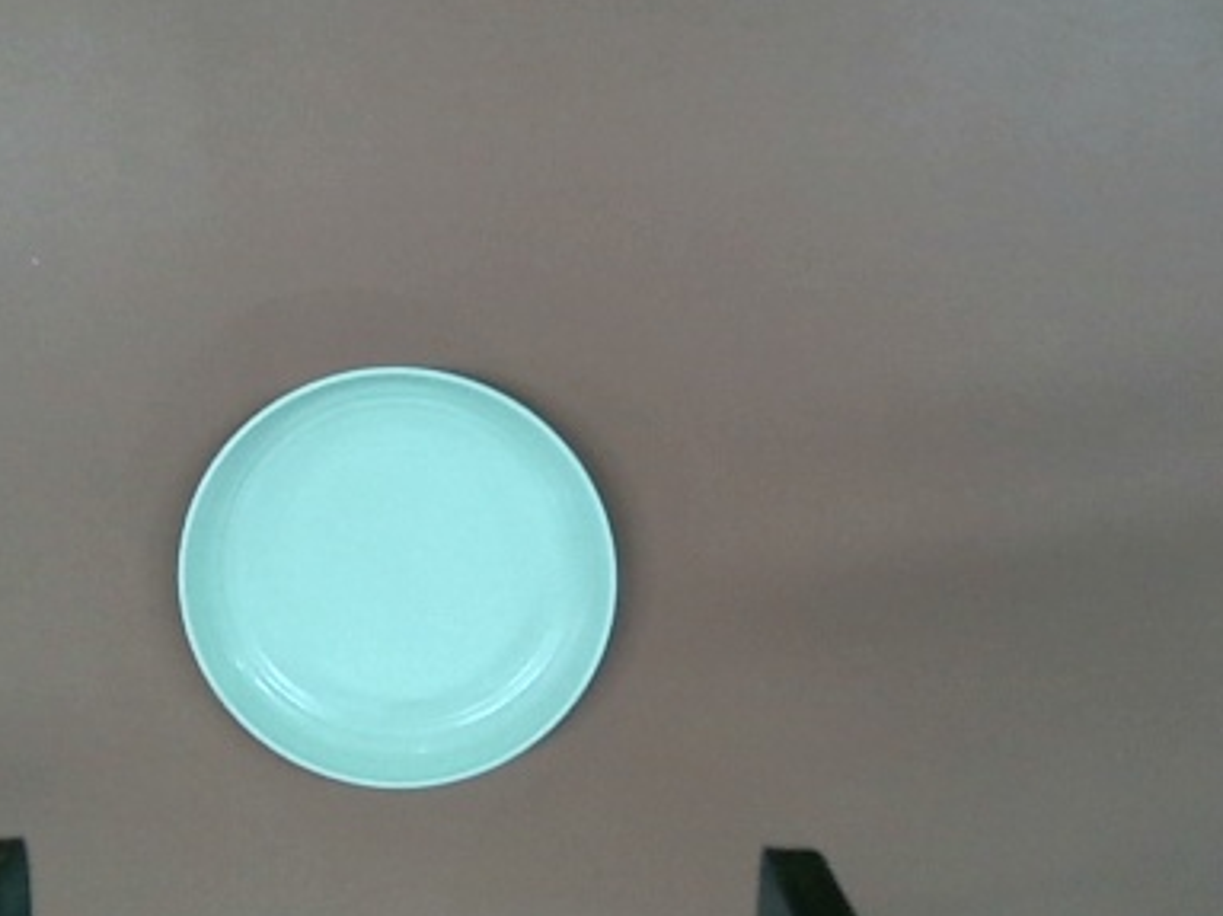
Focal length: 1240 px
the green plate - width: 20.0 cm
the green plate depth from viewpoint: 58.1 cm
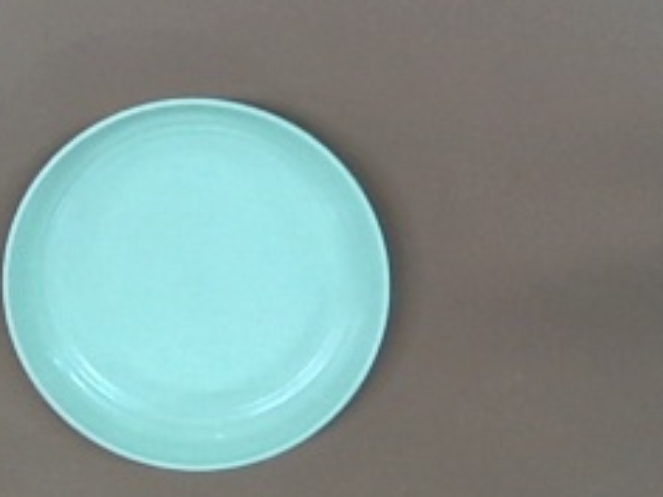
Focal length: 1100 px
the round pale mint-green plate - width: 20.0 cm
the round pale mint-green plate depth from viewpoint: 58.2 cm
